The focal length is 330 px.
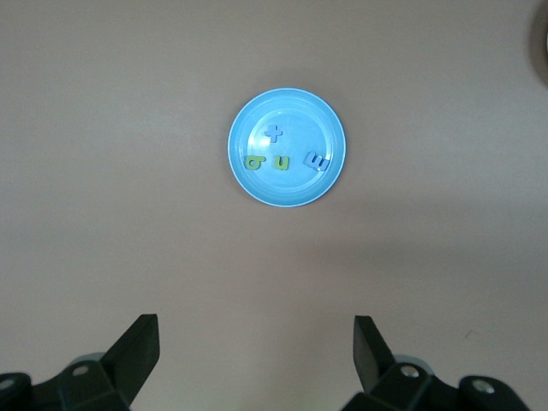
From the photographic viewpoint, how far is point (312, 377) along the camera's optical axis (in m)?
0.650

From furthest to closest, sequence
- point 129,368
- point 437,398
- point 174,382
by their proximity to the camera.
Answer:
1. point 174,382
2. point 129,368
3. point 437,398

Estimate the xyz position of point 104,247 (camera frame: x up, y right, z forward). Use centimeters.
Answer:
(-7.3, -32.4, 62.2)

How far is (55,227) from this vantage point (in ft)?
2.027

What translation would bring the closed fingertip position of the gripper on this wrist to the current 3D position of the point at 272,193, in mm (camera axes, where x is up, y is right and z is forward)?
(91, 3, 423)

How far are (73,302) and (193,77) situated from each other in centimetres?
48.5

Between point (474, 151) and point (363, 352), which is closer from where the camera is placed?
point (363, 352)

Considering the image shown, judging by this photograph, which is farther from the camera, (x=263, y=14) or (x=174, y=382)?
(x=174, y=382)

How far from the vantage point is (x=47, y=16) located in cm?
56.4

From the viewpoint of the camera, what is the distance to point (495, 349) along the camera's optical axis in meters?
0.632

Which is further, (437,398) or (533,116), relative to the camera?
(533,116)

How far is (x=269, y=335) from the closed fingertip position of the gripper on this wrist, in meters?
0.508

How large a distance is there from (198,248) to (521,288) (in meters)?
0.608

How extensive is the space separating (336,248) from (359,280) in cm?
7.5

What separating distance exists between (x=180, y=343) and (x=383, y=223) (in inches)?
17.79

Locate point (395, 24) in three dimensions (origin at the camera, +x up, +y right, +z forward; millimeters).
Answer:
(310, 199, 552)

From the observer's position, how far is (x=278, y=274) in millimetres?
621

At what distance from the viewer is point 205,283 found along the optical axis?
627mm

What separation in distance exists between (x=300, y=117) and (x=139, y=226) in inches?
13.87

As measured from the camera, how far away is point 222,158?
1.942 ft

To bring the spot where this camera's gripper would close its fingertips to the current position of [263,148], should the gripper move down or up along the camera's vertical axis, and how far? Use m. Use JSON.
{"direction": "up", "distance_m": 0.169}

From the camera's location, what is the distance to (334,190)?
596 millimetres

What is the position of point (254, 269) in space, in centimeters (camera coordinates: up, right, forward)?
(-11.2, -4.1, 62.1)

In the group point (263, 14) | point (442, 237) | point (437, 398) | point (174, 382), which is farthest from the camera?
point (174, 382)

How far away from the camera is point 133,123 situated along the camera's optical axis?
23.09 inches

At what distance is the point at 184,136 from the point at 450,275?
1.802 feet

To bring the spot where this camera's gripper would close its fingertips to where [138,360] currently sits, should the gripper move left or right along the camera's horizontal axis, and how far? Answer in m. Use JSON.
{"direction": "left", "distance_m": 0.044}
